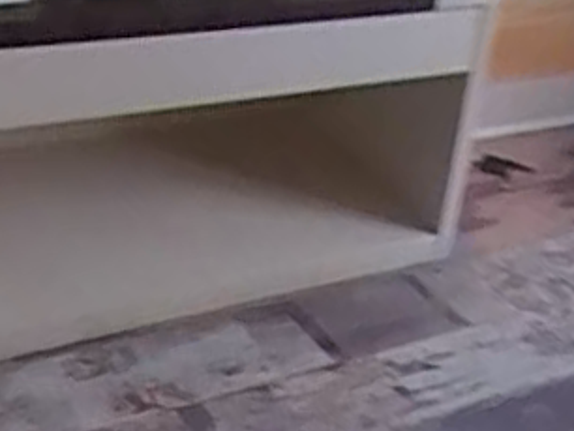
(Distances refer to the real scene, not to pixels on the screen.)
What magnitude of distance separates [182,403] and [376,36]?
570mm

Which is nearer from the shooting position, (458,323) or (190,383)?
(190,383)

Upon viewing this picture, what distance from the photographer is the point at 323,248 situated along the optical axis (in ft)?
5.55

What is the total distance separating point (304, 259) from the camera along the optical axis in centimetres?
169.8

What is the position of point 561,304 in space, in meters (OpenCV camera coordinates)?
(0.443, 0.143, 1.673)

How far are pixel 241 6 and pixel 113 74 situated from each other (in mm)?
187

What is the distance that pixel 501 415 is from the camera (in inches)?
56.79

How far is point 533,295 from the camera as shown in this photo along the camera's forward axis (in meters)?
1.69

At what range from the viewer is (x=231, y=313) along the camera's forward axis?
1650mm

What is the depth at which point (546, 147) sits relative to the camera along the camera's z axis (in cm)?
213.0

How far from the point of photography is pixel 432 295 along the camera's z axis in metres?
1.69

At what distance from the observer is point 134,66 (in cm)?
141.7

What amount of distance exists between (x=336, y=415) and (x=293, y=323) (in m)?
0.21

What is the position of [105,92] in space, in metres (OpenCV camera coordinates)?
(-0.233, -0.158, 1.434)

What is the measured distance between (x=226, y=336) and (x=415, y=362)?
11.18 inches

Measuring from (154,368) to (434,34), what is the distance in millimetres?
615

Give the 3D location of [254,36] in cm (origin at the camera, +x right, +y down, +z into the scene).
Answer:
(-4.1, -23.1, 141.6)

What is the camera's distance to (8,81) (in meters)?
1.46

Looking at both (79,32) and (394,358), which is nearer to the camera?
(79,32)

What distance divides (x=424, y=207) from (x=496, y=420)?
435 mm
